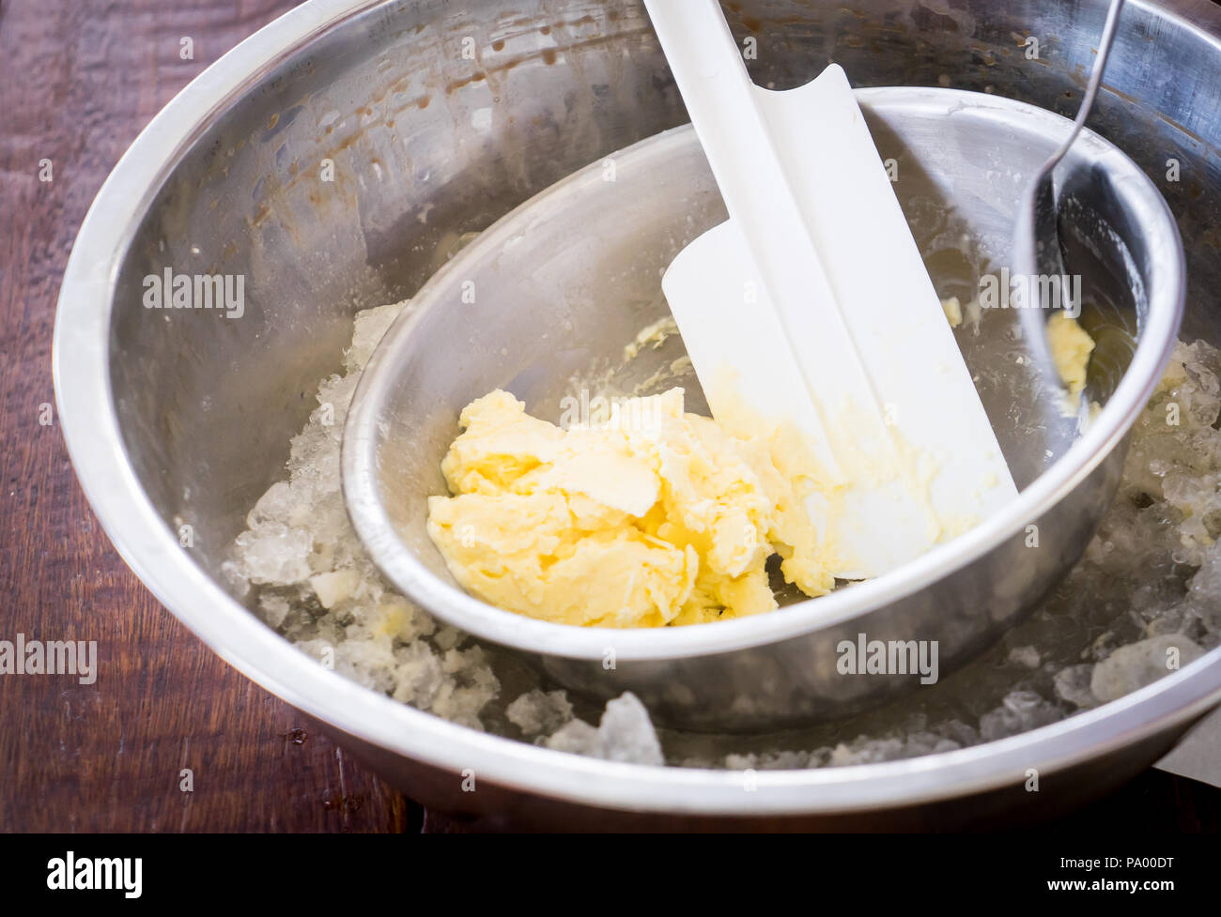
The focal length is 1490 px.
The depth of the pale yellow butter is 0.394 meters.
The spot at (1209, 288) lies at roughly 0.441 meters from the camera.
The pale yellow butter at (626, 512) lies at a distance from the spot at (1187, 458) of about 0.160 meters.
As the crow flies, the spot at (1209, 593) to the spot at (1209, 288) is 0.104 meters.
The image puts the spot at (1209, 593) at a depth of 0.385 meters.
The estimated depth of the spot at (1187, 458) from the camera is 0.418 meters.
